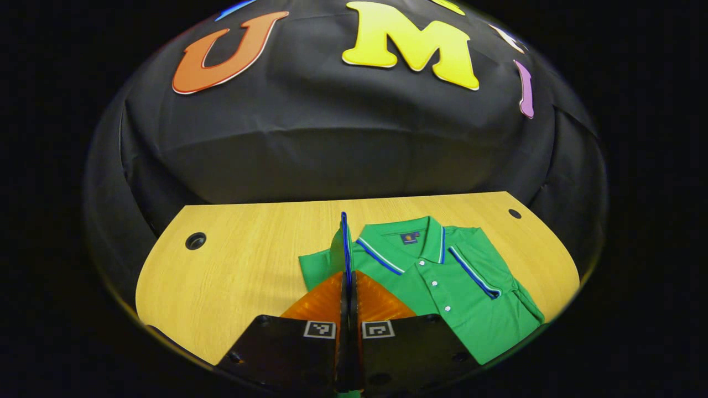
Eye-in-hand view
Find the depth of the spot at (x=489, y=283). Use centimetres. 18.8 centimetres.
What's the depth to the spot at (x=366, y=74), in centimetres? 26.3 centimetres.
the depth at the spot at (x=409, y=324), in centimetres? 6.1 centimetres.
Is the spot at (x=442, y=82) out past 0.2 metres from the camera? Yes.
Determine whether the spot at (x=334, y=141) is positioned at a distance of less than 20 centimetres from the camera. No.
